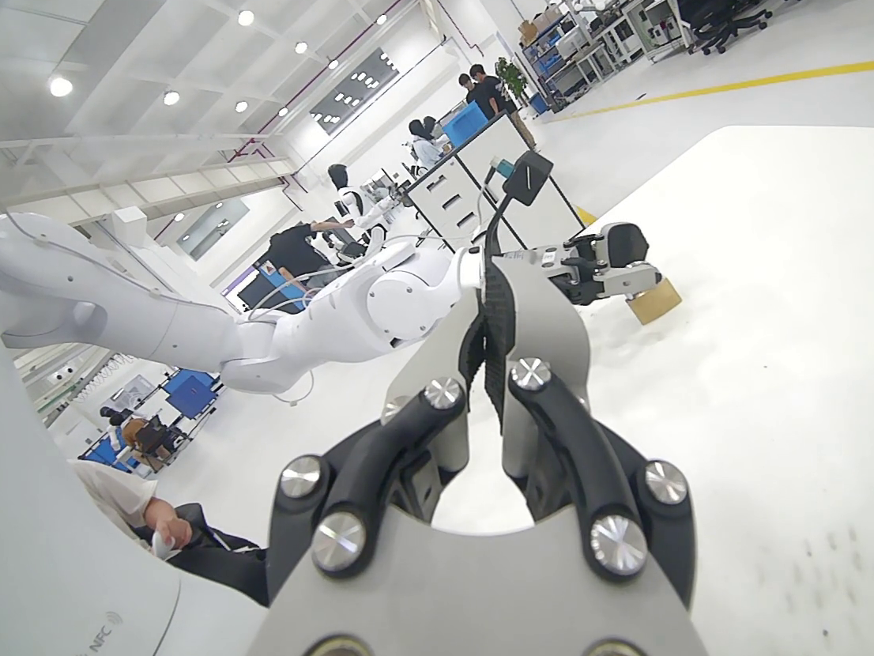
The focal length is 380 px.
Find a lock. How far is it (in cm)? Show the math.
Position in the image: (657, 298)
Edge pixels: (635, 315), (675, 289)
Apparent span = sqrt((675 - 635)^2 + (315 - 289)^2) = 48 px
True span ≈ 4.4 cm
Depth = focal length * true span / apparent span = 380 * 4.4 / 48 = 34.8 cm
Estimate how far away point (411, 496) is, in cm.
7.6
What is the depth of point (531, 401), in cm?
8.3
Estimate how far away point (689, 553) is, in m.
0.058
